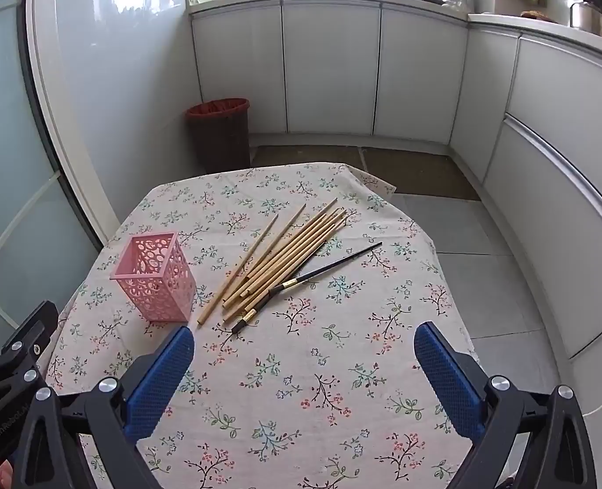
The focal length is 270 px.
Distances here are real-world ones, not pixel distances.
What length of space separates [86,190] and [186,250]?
260 mm

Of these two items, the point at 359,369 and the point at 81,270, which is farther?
the point at 81,270

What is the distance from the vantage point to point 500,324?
0.568 m

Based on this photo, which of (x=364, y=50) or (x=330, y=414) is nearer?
(x=330, y=414)

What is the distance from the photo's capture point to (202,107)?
102.2cm

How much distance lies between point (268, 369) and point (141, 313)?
20.9cm

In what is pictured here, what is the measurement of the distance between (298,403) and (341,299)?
0.492 ft

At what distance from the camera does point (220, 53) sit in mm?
933

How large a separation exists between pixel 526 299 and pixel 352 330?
696 millimetres

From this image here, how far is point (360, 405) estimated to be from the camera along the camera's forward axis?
0.826 ft

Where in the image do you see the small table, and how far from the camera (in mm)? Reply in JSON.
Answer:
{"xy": [265, 401], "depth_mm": 260}

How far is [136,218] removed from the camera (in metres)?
0.505

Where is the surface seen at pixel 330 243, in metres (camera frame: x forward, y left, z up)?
(0.430, -0.046, 0.001)

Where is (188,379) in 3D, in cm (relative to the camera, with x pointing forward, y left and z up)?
(27.6, 13.5, -16.0)

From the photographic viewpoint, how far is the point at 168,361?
83mm

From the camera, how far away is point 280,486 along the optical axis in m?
0.190

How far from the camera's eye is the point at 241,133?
39.62 inches

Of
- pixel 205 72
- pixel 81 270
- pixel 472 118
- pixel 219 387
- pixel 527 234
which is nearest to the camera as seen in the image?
pixel 219 387
